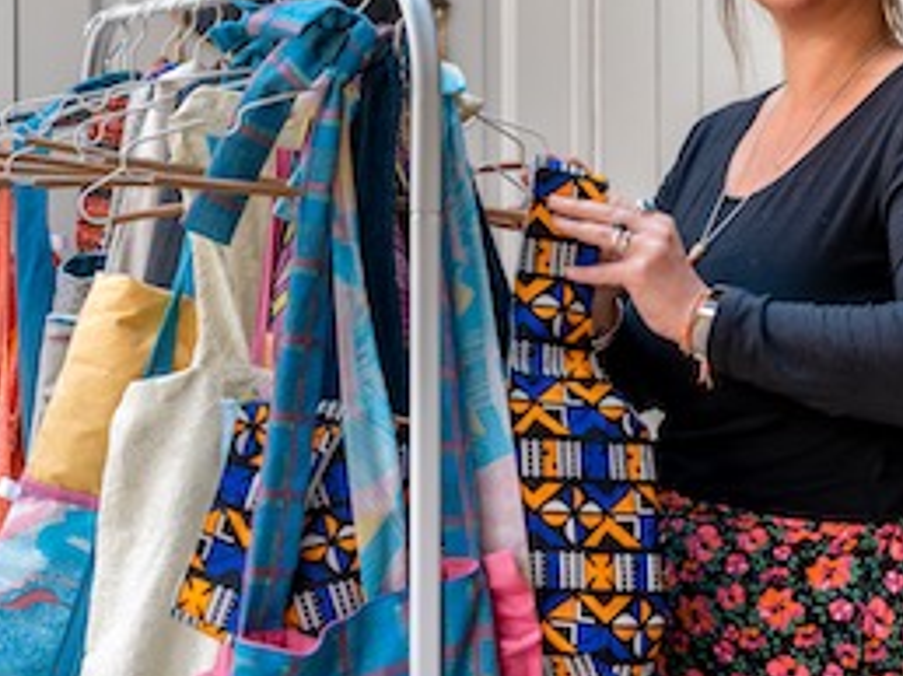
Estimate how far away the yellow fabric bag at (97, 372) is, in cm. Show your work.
Edge pixels: (136, 278), (58, 491)
Real size ≈ 18.2 cm
Size in pixels = √((136 - 58)² + (491 - 278)²) = 227 px
Focal length ≈ 1830 px
Distance = focal length × real size / size in pixels = 1830 × 18.2 / 227 = 146.7 cm
